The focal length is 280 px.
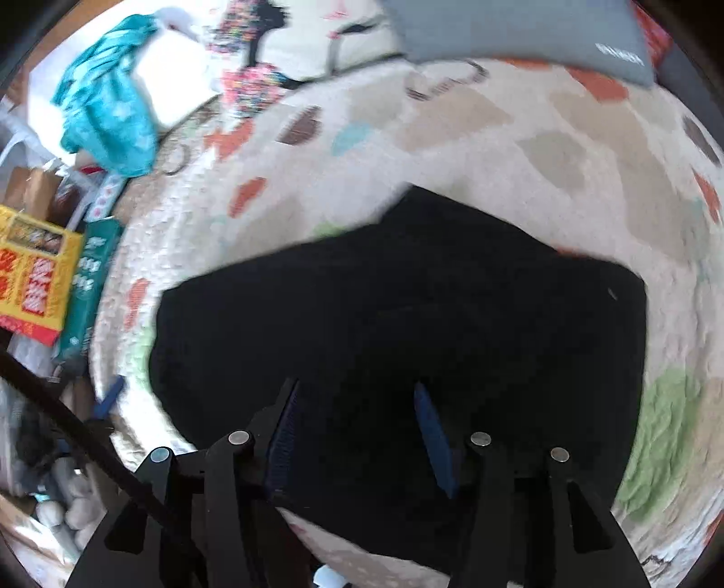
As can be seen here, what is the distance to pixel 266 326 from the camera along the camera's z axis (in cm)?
18.9

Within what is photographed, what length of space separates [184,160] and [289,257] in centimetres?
48.7

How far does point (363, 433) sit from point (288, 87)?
0.50 meters

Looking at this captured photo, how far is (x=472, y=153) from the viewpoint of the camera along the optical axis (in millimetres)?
188

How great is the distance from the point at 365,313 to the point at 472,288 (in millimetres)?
63

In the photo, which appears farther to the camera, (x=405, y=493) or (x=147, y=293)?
(x=147, y=293)

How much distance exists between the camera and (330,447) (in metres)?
0.15

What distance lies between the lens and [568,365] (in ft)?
0.38

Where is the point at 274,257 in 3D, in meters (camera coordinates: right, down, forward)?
(-0.065, -0.042, 0.208)

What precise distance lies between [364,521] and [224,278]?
216mm

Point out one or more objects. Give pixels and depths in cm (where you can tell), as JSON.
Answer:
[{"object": "teal garment", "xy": [104, 104]}, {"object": "pants", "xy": [407, 294], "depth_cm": 15.7}]

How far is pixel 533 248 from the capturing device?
0.448 ft

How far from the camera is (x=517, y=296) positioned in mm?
134

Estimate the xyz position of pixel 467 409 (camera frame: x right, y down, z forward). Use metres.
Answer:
(0.056, 0.050, 0.128)

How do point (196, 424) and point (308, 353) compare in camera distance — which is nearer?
point (308, 353)

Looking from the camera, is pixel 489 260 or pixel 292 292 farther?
pixel 292 292

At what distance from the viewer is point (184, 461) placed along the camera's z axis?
2.50 inches

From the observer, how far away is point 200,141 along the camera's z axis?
459mm
